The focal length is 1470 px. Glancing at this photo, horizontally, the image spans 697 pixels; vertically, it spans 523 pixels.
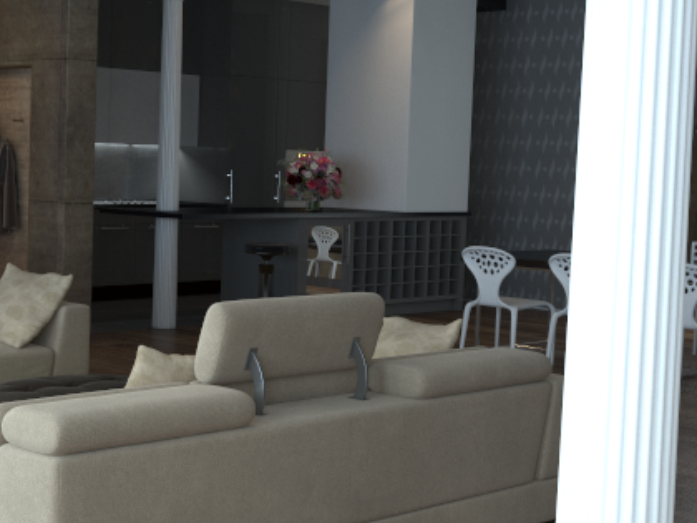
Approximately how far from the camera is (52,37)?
10280 mm

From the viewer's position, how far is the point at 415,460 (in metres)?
5.00

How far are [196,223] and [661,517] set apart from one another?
12294 millimetres

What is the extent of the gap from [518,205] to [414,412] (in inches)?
386

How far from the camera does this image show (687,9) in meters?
2.24

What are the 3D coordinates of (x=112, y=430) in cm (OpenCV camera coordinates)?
(-64, 46, 395)

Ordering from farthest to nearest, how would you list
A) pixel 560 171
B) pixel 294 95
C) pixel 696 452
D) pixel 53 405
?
pixel 294 95 → pixel 560 171 → pixel 696 452 → pixel 53 405

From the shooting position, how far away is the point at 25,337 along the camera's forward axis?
7.41 m

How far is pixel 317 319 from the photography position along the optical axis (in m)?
4.81

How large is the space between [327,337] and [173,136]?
22.7 ft

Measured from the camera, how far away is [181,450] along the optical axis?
13.7 ft

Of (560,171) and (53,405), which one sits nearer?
(53,405)

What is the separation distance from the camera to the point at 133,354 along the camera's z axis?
10098mm

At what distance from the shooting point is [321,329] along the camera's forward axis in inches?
190

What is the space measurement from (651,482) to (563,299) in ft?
39.8

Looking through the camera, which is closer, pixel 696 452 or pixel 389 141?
pixel 696 452

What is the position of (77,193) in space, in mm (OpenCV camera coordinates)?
(-1923, -483, 10327)

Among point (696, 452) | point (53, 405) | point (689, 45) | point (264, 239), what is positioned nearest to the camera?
point (689, 45)

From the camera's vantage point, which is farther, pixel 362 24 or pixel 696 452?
pixel 362 24

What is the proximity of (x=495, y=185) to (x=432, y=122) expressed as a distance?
5.32 ft

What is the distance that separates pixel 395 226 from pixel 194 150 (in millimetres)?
2668

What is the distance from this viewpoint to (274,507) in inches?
176

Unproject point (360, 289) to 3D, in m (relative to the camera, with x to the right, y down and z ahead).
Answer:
(0.10, 0.25, 12.94)
